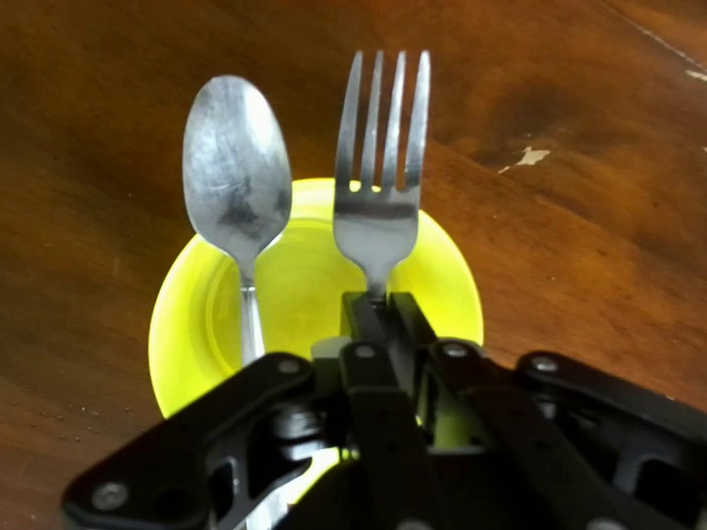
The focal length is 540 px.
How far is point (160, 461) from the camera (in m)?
0.09
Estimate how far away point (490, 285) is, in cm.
25.1
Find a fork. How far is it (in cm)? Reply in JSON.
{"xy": [375, 223], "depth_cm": 17.6}
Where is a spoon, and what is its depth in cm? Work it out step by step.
Position in the image: (235, 163)
Endpoints: (191, 222), (288, 218)
Size in pixels = √((288 - 191)² + (222 - 218)²) = 97 px
Real size ≈ 3.0 cm
Depth = focal length · real size / size in pixels = 540 · 3.0 / 97 = 16.7 cm
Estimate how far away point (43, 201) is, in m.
0.22
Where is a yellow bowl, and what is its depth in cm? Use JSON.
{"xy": [306, 273], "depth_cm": 23.7}
